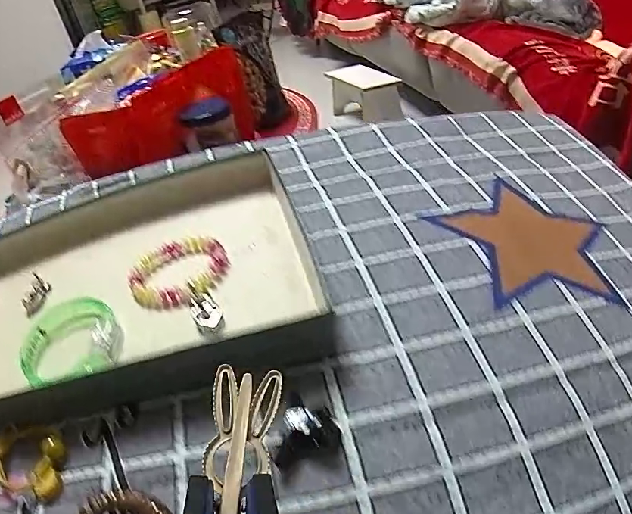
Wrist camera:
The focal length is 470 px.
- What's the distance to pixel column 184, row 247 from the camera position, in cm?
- It's roughly 34cm from the lens.
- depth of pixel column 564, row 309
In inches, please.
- The depth is 11in.
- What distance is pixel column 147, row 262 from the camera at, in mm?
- Close to 331mm.
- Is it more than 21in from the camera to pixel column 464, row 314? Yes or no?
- No.
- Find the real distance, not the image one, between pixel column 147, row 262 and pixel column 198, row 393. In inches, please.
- Looks like 5in.
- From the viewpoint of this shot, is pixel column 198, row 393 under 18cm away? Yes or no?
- No.
